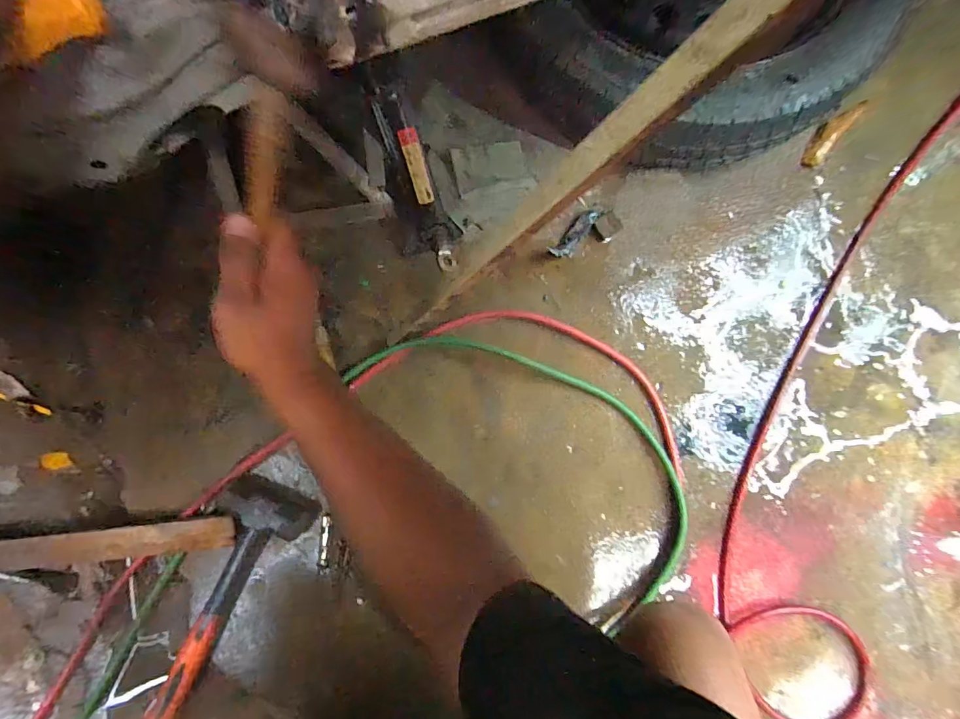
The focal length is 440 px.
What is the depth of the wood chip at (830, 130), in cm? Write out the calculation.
Endpoints: (863, 101), (808, 168)
True span ≈ 14.2 cm
Span in the image = √((863 − 808)² + (168 − 101)²) = 87 px
Distance = focal length × true span / span in the image = 440 × 14.2 / 87 = 71.8 cm
